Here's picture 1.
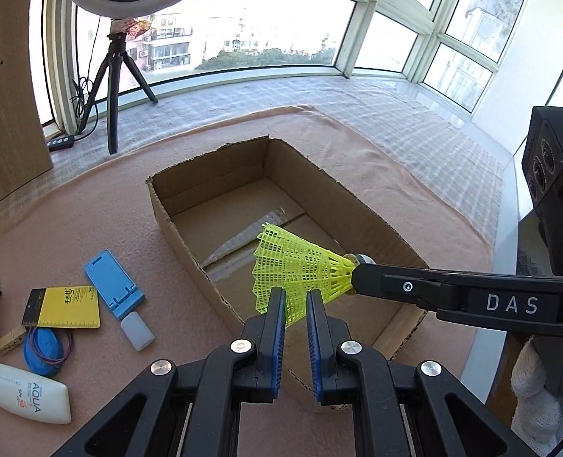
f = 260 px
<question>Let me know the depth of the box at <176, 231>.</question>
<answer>19.5 cm from the camera.</answer>
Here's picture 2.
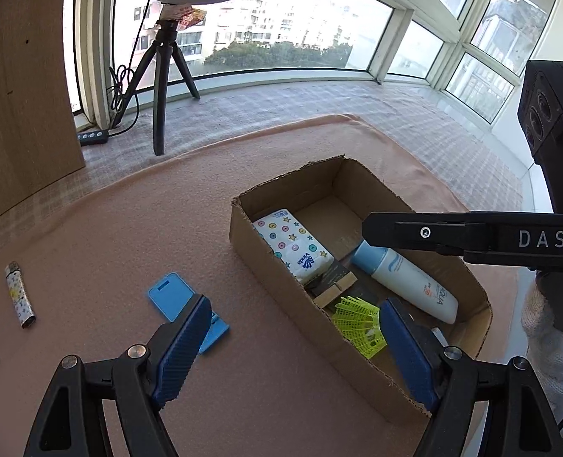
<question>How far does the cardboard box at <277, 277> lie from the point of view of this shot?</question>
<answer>That's 20.8 cm.</answer>
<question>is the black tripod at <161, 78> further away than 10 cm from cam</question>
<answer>yes</answer>
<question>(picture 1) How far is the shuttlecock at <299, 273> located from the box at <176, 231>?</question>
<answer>11.5 cm</answer>
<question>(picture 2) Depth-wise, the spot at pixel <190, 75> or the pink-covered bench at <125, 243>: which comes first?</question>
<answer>That's the pink-covered bench at <125, 243>.</answer>
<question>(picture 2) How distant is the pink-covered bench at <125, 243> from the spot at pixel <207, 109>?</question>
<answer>Best guess: 30.9 cm.</answer>
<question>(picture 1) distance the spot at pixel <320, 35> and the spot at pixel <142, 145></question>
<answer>69.5 cm or so.</answer>
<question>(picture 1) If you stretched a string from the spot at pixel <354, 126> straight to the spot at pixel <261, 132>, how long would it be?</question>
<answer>approx 24.1 cm</answer>
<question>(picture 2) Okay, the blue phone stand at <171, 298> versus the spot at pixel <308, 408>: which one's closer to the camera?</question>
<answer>Closer: the spot at pixel <308, 408></answer>
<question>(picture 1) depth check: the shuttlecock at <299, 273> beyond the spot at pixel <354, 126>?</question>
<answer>no</answer>
